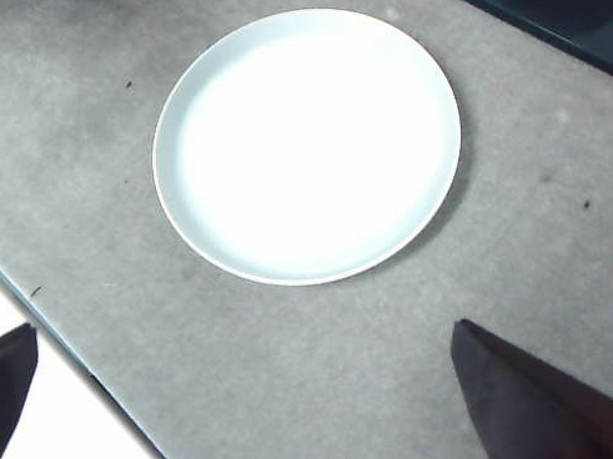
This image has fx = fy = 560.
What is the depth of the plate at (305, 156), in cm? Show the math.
Physical span ≈ 18.4 cm
Edge pixels: (154, 147), (458, 147)
Span in the image = 458 − 154 = 304 px
Distance from the camera = focal length × physical span / span in the image = 560 × 18.4 / 304 = 33.9 cm
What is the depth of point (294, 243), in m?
0.333
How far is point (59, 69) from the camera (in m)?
0.427
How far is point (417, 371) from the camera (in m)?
0.295
